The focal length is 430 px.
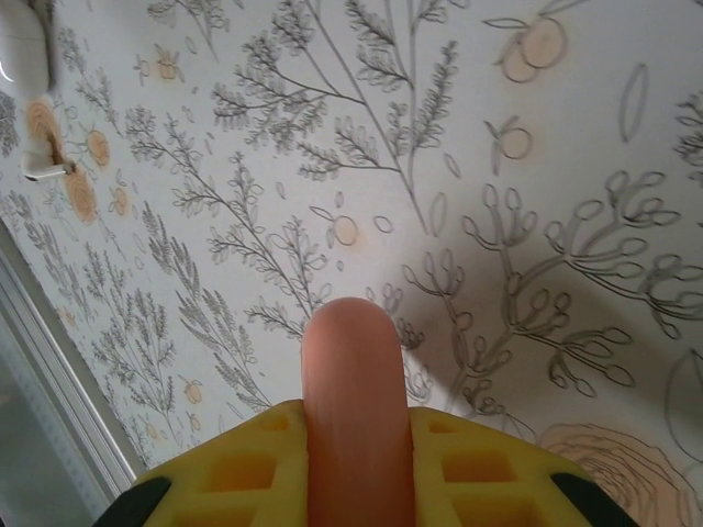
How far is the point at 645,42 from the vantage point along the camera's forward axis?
0.079m

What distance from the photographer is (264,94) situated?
0.442ft

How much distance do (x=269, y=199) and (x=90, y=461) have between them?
322 millimetres

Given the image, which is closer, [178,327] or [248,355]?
[248,355]

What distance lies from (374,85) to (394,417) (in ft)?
0.271

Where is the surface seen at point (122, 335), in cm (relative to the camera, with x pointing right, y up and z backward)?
(-13.1, -4.1, -24.1)

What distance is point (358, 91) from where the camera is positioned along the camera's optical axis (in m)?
0.116

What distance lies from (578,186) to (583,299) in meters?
0.026

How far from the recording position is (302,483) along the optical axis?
0.068 meters

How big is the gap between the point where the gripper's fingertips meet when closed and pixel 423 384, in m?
0.041

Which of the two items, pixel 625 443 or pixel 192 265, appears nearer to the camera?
pixel 625 443

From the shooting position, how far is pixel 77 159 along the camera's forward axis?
0.710 feet

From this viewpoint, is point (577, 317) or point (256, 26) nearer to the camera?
point (577, 317)

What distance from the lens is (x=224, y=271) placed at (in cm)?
17.1

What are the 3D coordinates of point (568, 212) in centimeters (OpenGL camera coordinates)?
(4.7, 1.1, -9.4)

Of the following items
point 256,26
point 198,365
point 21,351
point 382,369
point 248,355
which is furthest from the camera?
point 21,351

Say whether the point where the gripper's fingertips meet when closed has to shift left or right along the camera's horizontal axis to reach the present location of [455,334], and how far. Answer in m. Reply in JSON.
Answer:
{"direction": "right", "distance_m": 0.027}

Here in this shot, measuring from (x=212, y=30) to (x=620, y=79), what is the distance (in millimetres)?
121

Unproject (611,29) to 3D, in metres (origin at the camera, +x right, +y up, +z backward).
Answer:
(0.049, 0.045, -0.081)

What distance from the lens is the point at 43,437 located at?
39.4 cm

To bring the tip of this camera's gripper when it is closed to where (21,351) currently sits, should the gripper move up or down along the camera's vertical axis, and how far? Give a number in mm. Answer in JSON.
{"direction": "down", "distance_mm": 41}

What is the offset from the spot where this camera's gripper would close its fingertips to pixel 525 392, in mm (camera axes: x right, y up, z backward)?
(43, 2, -18)

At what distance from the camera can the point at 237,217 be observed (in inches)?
6.21

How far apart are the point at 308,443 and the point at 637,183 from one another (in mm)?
83

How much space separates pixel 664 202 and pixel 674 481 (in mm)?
64

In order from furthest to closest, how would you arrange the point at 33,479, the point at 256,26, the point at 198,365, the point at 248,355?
1. the point at 33,479
2. the point at 198,365
3. the point at 248,355
4. the point at 256,26

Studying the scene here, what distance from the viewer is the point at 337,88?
119mm
